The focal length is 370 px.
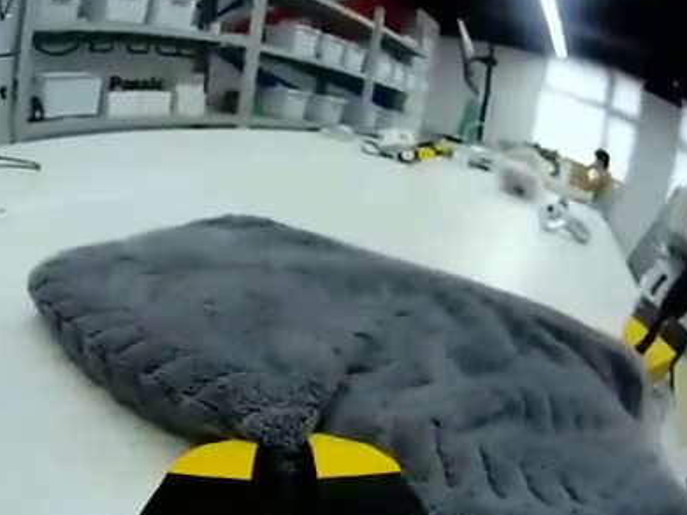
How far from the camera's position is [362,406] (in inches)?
4.87

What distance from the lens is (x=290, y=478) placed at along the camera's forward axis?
0.101 m

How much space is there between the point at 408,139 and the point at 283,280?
1.127m

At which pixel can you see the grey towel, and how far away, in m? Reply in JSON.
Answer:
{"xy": [380, 362], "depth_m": 0.149}

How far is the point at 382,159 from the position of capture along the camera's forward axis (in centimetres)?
102.1

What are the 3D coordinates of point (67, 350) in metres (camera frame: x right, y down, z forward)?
(-0.121, 0.041, 0.129)

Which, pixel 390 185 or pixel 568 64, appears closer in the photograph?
pixel 390 185

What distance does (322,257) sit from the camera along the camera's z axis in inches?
8.84

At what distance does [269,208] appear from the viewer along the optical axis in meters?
0.404

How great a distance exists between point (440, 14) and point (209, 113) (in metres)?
3.858

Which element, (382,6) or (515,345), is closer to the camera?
(515,345)

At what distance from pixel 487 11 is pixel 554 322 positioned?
516.3 cm

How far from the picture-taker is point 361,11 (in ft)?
12.319

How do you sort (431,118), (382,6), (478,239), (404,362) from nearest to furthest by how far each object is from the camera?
(404,362) < (478,239) < (382,6) < (431,118)

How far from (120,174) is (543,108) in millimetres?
5640

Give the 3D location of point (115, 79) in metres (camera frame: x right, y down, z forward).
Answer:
(-1.534, -1.284, 2.039)

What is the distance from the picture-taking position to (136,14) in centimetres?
149.1

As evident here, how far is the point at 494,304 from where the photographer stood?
8.24 inches
